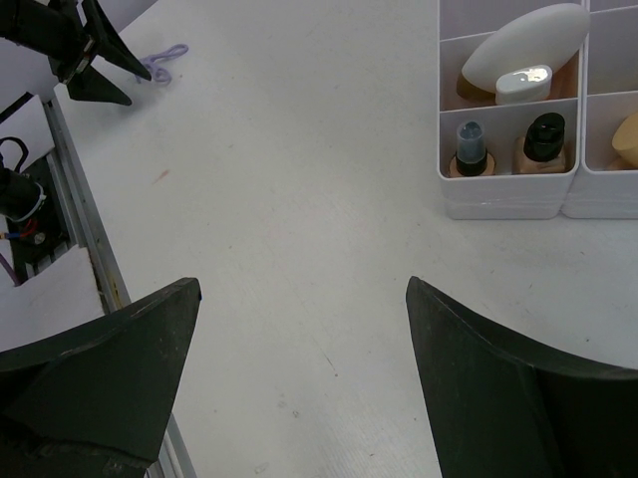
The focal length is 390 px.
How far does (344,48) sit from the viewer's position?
499 millimetres

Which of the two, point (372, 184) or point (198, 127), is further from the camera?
point (198, 127)

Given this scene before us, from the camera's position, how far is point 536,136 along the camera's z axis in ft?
0.86

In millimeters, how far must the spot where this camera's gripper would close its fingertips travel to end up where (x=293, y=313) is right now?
231

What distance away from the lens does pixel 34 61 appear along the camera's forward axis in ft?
2.37

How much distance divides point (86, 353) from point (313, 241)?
0.32 m

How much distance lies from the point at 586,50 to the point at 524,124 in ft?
0.19

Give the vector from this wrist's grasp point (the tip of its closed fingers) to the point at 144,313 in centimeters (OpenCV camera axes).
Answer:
(-4.1, 0.2, -4.4)

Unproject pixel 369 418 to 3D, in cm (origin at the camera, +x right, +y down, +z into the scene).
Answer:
(4.0, 14.1, 31.4)

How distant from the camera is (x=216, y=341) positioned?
0.39 m

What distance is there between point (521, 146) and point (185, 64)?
531 millimetres

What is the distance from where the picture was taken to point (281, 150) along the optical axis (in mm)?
465

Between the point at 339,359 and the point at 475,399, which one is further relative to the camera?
the point at 339,359

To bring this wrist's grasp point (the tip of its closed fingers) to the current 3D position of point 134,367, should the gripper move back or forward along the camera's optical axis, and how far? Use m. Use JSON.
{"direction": "back", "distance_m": 0.051}

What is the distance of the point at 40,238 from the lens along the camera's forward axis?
1.803 feet

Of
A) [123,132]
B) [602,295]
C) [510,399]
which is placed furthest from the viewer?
[123,132]

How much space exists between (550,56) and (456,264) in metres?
0.17

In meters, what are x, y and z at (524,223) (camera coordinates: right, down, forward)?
(0.176, -0.018, 0.333)

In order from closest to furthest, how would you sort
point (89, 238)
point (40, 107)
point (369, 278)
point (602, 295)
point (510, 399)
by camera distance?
point (510, 399)
point (602, 295)
point (369, 278)
point (89, 238)
point (40, 107)

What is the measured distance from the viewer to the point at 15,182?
1.776 ft

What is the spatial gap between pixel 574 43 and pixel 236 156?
1.177 feet

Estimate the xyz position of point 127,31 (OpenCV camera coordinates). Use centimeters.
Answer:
(-36.1, -40.1, 72.5)

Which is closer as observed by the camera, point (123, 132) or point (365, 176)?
point (365, 176)

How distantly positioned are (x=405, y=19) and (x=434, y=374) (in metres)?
0.49

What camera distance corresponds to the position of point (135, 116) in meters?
0.60

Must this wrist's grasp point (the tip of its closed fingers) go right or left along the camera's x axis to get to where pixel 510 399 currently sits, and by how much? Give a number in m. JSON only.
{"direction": "right", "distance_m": 0.042}

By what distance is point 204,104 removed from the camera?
1.814ft
